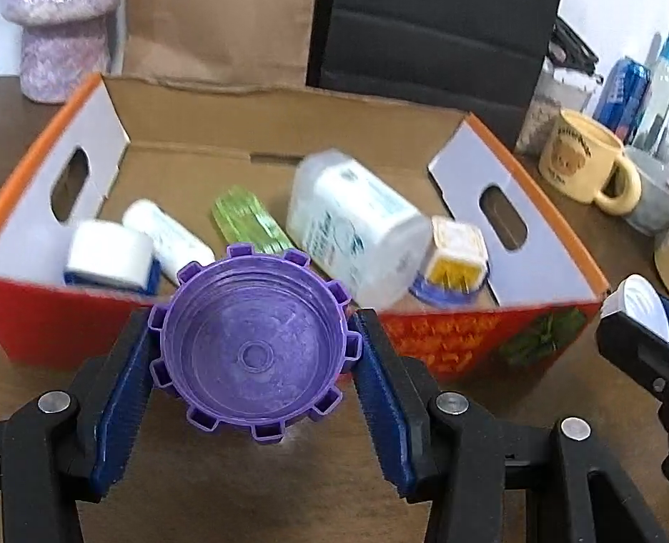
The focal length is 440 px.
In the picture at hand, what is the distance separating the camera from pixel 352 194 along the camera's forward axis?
0.789ft

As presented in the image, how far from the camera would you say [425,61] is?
16.02 inches

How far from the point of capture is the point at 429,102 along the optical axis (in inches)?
17.23

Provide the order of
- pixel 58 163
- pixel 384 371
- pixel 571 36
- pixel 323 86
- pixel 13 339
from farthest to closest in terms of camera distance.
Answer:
pixel 571 36 > pixel 323 86 > pixel 58 163 > pixel 13 339 > pixel 384 371

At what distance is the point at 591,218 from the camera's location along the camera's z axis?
442mm

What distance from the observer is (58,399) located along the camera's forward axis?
0.226ft

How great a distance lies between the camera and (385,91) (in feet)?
1.386

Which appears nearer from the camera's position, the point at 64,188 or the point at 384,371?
the point at 384,371

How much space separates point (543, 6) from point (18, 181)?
49.8cm

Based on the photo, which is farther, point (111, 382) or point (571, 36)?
point (571, 36)

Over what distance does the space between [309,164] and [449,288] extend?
0.120m

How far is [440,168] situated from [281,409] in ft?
1.094

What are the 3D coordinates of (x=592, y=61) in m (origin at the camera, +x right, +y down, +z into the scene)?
(0.336, -0.237, 0.436)

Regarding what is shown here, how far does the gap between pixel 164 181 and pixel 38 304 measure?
0.188 metres

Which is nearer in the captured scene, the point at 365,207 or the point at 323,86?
the point at 365,207

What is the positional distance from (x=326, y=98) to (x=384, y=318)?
226 mm

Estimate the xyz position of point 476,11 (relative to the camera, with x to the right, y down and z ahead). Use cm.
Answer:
(15.7, -25.2, 37.6)

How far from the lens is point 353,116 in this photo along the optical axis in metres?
0.354

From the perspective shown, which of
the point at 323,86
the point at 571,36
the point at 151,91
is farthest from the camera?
the point at 571,36

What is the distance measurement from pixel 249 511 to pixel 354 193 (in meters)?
0.171

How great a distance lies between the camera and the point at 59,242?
210 millimetres

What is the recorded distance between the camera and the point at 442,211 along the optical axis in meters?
0.370

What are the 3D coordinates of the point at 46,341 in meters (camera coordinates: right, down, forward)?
(-0.127, 0.036, 0.166)
